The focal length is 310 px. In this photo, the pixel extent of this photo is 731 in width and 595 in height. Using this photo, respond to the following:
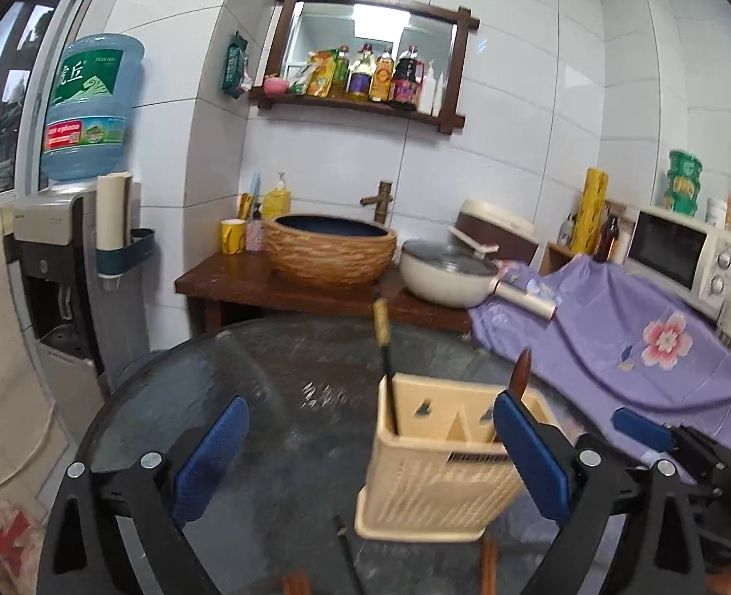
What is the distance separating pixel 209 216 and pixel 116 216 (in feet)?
1.229

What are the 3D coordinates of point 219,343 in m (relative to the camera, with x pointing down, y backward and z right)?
(0.079, -0.505, -0.258)

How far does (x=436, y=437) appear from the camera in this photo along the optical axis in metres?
0.254

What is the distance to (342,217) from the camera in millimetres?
1048

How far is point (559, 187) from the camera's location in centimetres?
108.5

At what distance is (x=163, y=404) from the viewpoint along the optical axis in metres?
0.339

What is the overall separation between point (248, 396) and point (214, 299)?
1.392ft

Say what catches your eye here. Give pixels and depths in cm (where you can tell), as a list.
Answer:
- round glass table (250, 369)
- cream caddy (438, 466): 18.3 cm
- gold band (384, 339)

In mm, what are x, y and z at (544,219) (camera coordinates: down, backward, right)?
(-336, -1138, 759)

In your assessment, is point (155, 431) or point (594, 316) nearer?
point (155, 431)

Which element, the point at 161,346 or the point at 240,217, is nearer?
the point at 161,346

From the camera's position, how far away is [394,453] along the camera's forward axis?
181 mm

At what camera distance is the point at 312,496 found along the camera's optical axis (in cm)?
27.3

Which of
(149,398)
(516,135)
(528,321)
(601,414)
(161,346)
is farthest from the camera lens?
(516,135)

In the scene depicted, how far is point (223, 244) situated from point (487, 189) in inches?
38.95

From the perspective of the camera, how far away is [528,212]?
1.129 meters

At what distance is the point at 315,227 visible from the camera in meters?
1.014

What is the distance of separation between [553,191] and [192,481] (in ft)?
4.654
